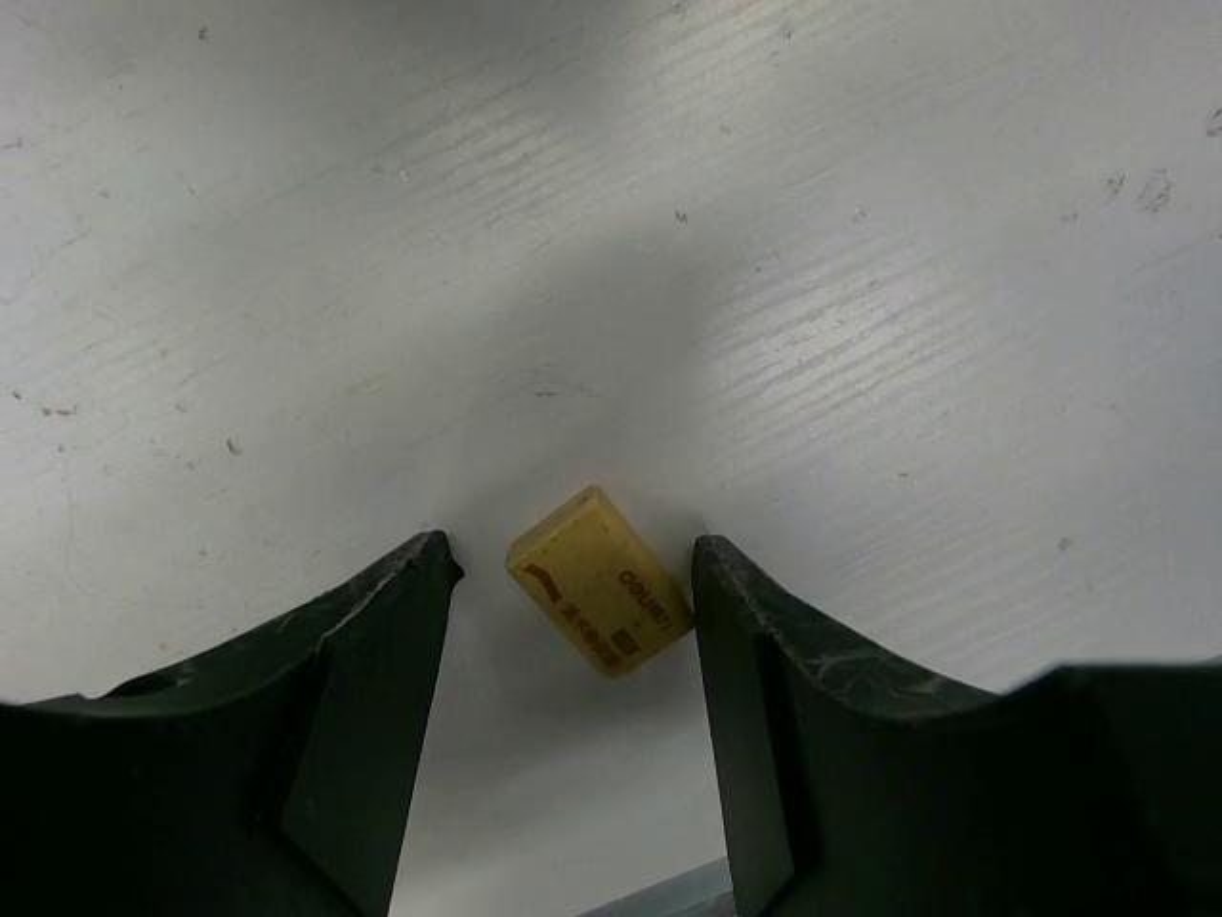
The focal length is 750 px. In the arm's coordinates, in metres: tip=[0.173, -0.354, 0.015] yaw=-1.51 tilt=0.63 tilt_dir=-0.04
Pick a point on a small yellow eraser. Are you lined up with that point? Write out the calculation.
Small yellow eraser: at (598, 581)
Spot straight below the gripper: (569, 549)
Gap right in the image ≈ 0.005 m
Gap up in the image ≈ -0.004 m
Image right, in the arm's axes = (cos(yaw), sin(yaw)) = (cos(-1.51), sin(-1.51)) = (0.061, -0.998)
Image up, in the arm's axes = (-sin(yaw), cos(yaw)) = (0.998, 0.061)
Move = gap right × image right + gap up × image up = 0.005 × (0.061, -0.998) + (-0.004) × (0.998, 0.061) = (-0.004, -0.005) m
Goal = tip + move = (0.173, -0.354) + (-0.004, -0.005) = (0.169, -0.359) m
Distance to move = √((-0.004)² + (-0.005)²) = 0.006 m
Lined up (within 0.02 m)? 0.006 < 0.02, so yes
